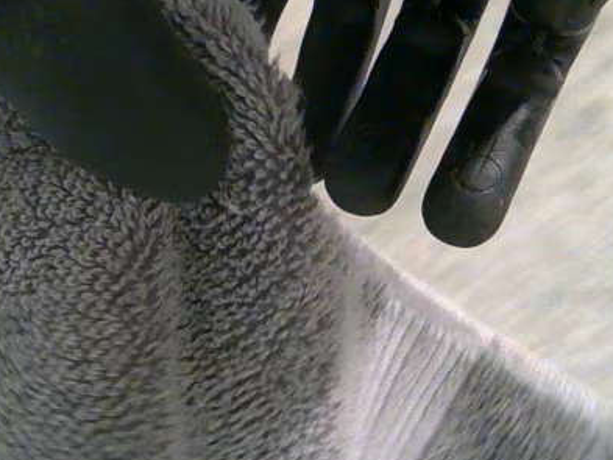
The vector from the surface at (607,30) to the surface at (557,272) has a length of 23 centimetres.
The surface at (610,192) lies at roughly 59 centimetres from the camera.
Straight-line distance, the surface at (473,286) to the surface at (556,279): 8 centimetres.
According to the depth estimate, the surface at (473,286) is 62 centimetres from the camera.
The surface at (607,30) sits 59 centimetres from the camera.
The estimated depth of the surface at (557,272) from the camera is 60 centimetres.
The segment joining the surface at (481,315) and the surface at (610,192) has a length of 17 centimetres.
